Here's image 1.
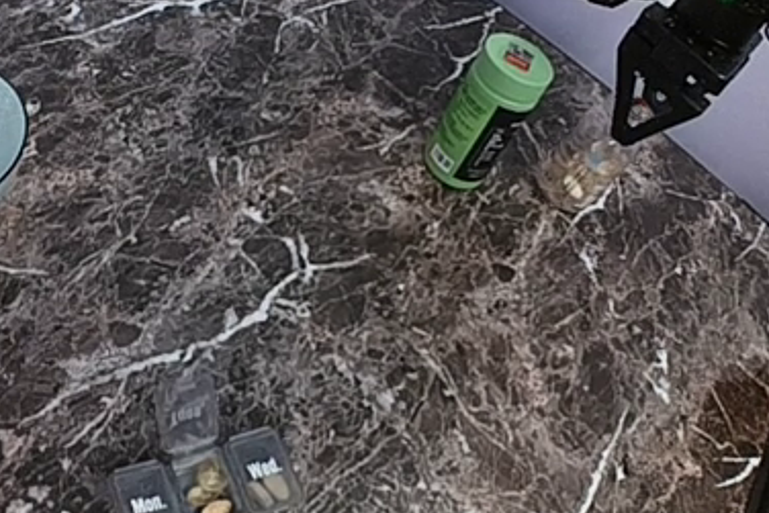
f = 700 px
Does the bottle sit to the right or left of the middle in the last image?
right

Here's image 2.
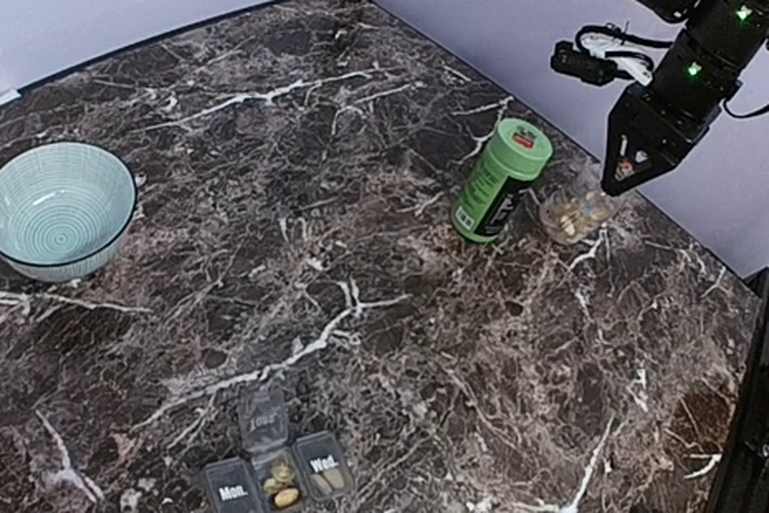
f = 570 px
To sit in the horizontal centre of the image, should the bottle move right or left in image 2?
left

